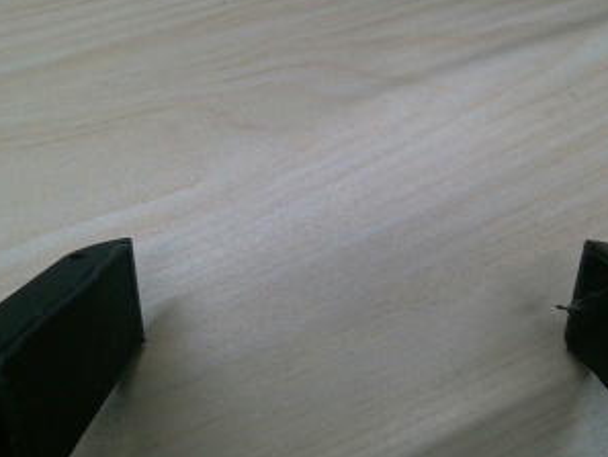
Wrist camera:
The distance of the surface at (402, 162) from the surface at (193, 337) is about 70 millimeters.
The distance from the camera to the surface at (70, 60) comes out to 141 millimeters.
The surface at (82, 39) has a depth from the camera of 145 millimeters.
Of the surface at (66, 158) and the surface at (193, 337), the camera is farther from the surface at (66, 158).
